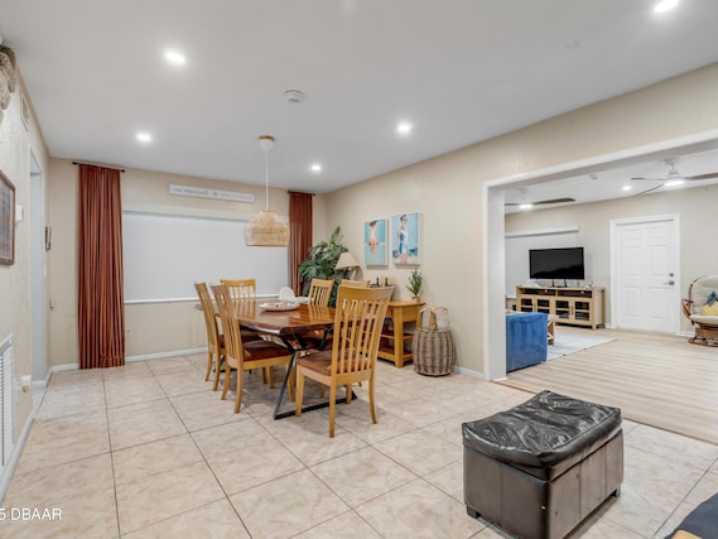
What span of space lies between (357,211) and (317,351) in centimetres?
304

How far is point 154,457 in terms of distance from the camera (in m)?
2.41

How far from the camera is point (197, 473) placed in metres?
2.21

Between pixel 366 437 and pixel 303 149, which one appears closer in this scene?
pixel 366 437

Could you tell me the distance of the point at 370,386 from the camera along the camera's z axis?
2.91 meters

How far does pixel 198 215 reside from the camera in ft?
17.8

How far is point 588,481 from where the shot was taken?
1.70 metres

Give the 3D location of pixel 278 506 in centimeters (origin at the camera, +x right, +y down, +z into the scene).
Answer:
(-40, 117, 189)

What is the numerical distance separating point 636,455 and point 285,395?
2682 millimetres

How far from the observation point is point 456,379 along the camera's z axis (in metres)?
4.05

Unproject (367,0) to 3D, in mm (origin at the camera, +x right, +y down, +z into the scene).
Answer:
(45, -1342, 1908)

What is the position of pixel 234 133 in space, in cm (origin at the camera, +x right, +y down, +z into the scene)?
(-122, -133, 374)

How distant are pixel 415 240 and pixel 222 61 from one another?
9.93 feet

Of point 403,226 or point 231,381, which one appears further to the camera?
point 403,226

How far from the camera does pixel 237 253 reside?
5.82 meters

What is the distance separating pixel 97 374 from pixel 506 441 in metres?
4.54

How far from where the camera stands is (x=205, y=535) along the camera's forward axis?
5.55 ft

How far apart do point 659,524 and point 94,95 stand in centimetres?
436

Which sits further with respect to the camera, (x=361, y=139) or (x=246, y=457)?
(x=361, y=139)

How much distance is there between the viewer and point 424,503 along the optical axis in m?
1.91

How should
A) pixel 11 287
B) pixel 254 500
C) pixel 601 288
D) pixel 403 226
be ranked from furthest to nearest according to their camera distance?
pixel 601 288 → pixel 403 226 → pixel 11 287 → pixel 254 500

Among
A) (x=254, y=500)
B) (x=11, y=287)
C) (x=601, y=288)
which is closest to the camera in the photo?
(x=254, y=500)

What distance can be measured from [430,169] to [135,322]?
13.9 ft
